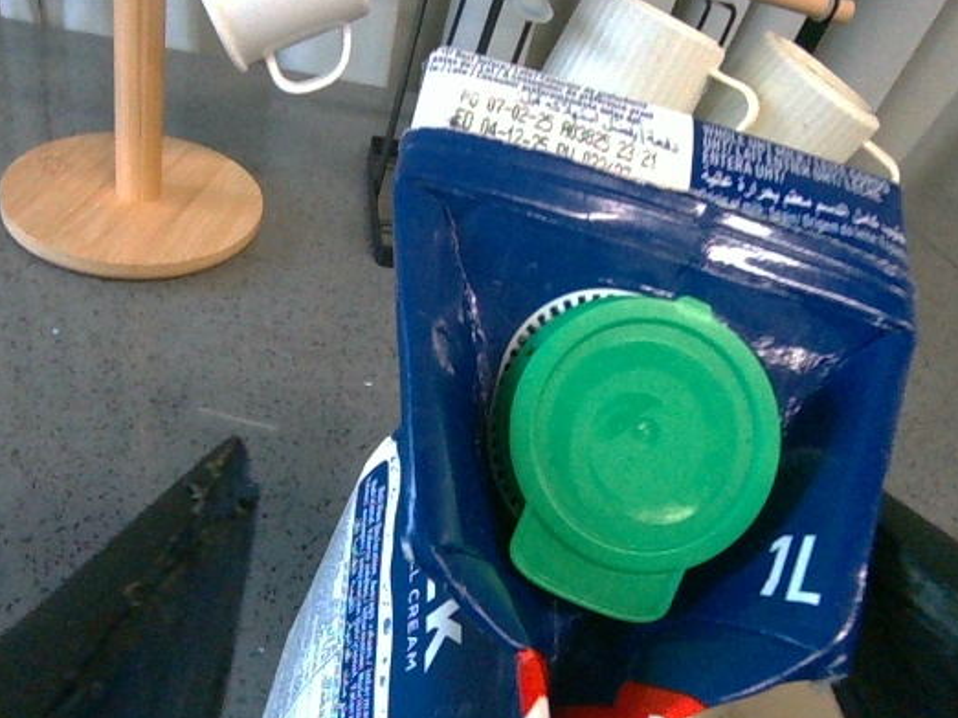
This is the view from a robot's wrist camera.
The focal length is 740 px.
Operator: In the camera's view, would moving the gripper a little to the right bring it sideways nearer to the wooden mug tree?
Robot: No
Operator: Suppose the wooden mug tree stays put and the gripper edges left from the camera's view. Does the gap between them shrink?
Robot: Yes
